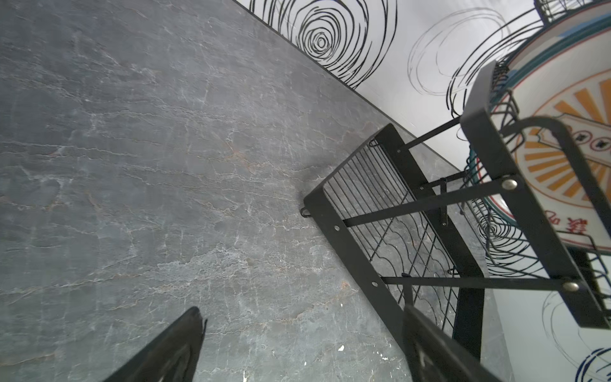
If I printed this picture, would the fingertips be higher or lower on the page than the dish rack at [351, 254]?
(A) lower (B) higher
(A)
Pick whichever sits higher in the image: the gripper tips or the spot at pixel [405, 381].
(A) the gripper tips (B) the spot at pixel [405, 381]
(A)
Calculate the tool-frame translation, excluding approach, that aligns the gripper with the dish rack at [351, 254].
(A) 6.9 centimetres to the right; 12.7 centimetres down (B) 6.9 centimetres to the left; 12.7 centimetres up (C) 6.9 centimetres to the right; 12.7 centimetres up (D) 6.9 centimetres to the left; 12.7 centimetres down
(A)
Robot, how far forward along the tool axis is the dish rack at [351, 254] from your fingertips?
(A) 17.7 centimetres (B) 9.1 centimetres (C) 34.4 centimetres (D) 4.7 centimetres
(A)
